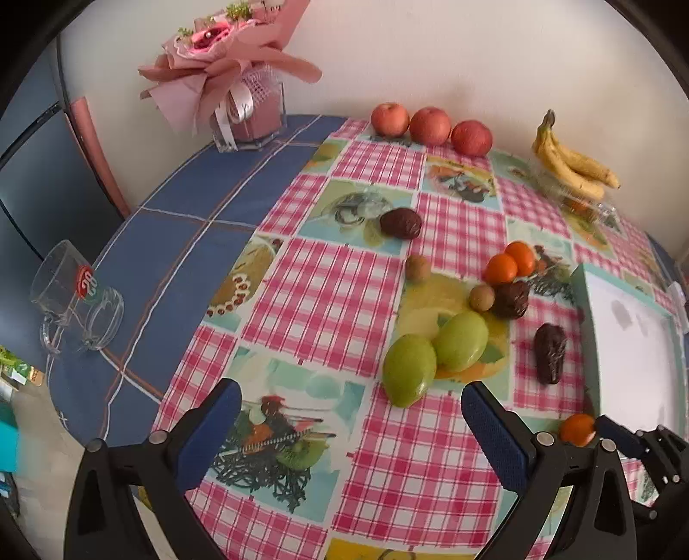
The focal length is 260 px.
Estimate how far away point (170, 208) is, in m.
0.325
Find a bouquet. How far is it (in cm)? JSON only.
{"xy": [221, 94], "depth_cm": 24.5}
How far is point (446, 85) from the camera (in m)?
0.357
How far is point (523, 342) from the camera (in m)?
0.213
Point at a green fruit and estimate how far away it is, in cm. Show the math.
Pixel: (410, 364)
Opposite edges: (400, 406), (417, 334)
Size in pixels = √((417 - 400)² + (406 - 334)²) = 74 px
Physical size ≈ 5.3 cm
Distance from the camera = focal length · physical size / size in pixels = 260 · 5.3 / 74 = 18.6 cm
